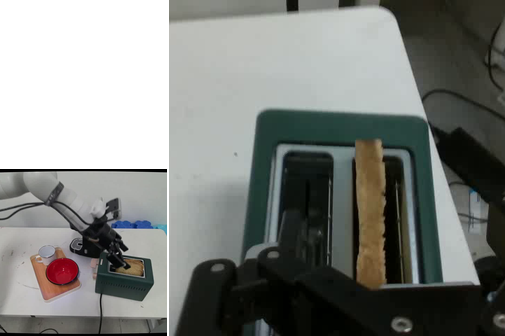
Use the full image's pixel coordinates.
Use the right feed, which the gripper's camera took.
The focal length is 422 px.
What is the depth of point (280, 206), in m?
0.284
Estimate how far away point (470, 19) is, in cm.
148.6
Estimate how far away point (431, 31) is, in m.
1.455
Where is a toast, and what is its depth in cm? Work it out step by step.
Location: (368, 209)
Edges: (358, 214), (384, 213)
Size in the image = √((384 − 358)² + (214 − 213)²) = 26 px
Real size ≈ 1.4 cm
Depth = focal length × real size ÷ size in the image = 422 × 1.4 ÷ 26 = 22.7 cm
